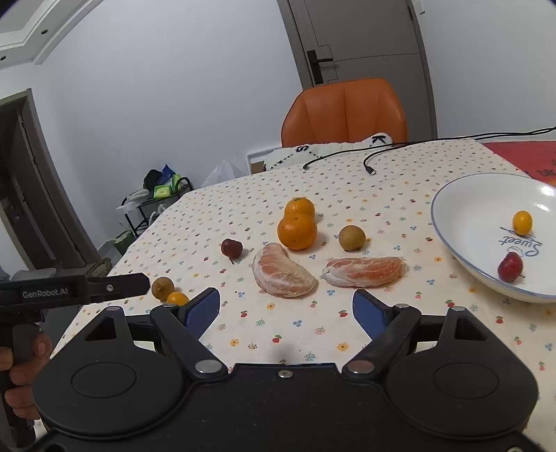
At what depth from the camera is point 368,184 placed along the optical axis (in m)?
0.394

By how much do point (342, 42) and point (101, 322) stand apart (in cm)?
181.6

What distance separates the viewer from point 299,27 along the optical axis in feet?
4.253

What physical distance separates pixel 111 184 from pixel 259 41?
5.885ft

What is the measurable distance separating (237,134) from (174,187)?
0.595 meters

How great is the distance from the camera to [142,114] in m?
1.676

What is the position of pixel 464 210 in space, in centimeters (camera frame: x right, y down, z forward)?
(19.8, -2.1, 23.8)

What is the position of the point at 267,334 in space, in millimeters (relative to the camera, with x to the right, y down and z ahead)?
(-16, 87, 203)

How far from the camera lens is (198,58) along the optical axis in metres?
1.449

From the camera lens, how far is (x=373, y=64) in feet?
4.533

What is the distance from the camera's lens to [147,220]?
6.789 ft

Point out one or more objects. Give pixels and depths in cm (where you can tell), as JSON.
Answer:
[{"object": "pomelo segments", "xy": [283, 274], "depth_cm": 23.7}, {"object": "kumquat", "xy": [522, 222]}, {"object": "white plate", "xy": [462, 240], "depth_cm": 21.5}, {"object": "red fruit", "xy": [510, 267]}]

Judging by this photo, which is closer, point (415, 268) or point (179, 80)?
point (415, 268)

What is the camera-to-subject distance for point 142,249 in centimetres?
40.8

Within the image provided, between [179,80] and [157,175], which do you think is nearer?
[179,80]

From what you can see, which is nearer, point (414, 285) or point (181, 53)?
point (414, 285)

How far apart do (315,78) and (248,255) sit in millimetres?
1565

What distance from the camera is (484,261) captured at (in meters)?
0.187
